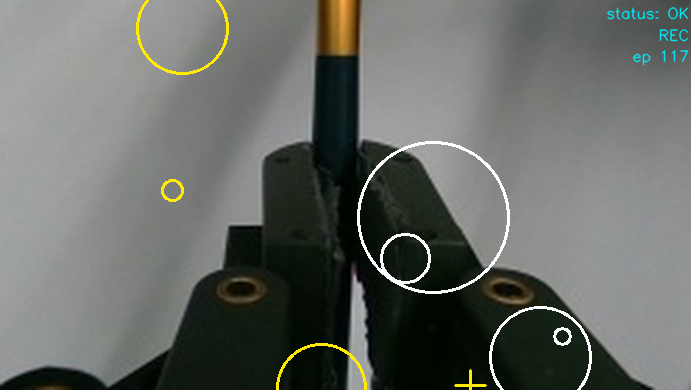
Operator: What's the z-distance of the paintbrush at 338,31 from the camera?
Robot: 8.8cm
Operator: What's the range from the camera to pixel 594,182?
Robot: 22.9cm
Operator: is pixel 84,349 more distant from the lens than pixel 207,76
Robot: nope
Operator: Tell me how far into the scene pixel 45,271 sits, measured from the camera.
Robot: 19.6cm
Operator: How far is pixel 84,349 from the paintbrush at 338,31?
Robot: 14.7cm
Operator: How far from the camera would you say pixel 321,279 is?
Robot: 7.3cm
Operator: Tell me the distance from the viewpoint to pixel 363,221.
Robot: 9.0cm
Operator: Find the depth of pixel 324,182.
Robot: 9.3cm
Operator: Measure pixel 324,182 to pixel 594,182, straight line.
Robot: 16.5cm
